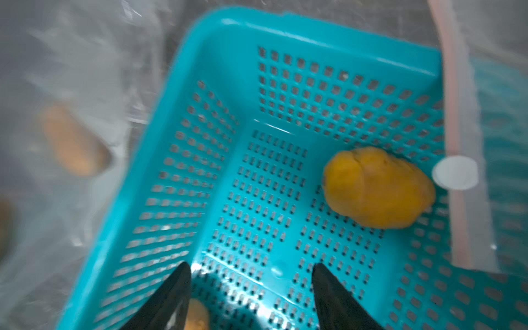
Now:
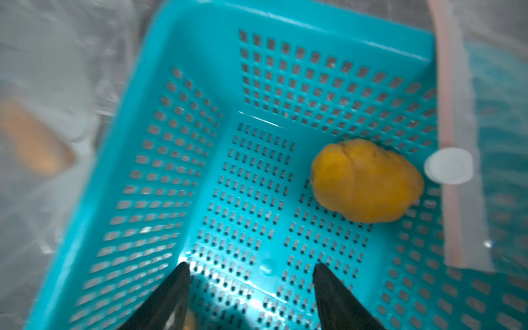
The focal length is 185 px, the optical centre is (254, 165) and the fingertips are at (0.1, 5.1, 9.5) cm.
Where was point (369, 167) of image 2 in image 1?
[380, 174]
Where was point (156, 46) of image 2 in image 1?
[187, 63]
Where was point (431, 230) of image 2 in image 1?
[444, 237]
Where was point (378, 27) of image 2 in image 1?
[388, 45]
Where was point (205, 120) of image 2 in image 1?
[223, 127]
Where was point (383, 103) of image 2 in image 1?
[393, 113]
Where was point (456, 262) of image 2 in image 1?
[463, 263]
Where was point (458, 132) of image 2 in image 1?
[465, 141]
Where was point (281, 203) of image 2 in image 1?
[293, 208]
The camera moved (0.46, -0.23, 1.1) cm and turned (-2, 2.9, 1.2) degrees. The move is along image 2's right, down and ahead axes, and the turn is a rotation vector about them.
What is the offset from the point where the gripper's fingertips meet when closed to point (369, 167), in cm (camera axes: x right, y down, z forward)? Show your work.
In image 1: (380, 174)
Lens distortion: small
With the camera's turn undone = (380, 174) rotated by (2, -2.9, -1.2) degrees = (367, 165)
Disparity in x = 367 - 369 = -2 px, too small to triangulate
Estimated depth ~ 13.9 cm
Right of the camera = (x - centre x) * depth / focal length = (369 - 254) * 13.9 / 185 = 8.6 cm
Down from the camera = (y - centre y) * depth / focal length = (167 - 165) * 13.9 / 185 = 0.2 cm
From the fingertips = (right, down, depth) - fingertips = (8.6, 0.2, 13.9) - (0.1, 5.1, 9.5) = (8.5, -4.9, 4.4) cm
Between the fingers? no
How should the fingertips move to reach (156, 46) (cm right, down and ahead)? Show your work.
In image 1: (187, 63)
Lens distortion: small
With the camera's turn undone = (187, 63) rotated by (2, -2.9, -1.2) degrees = (172, 54)
Disparity in x = 172 - 156 = 16 px
Pixels from centre = 172 - 254 = -82 px
Depth = (focal length * move right - pixels from centre * move ahead) / disparity = (185 * 0.46 - (-82) * 1.1) / 16 = (85.1 - (-90.2)) / 16 = 175.3 / 16 = 11.0 cm
Right of the camera ~ -5.9 cm
Down from the camera ~ -6.6 cm
From the fingertips = (right, down, depth) - fingertips = (-5.9, -6.6, 11.0) - (0.1, 5.1, 9.5) = (-6.0, -11.7, 1.5) cm
Between the fingers? no
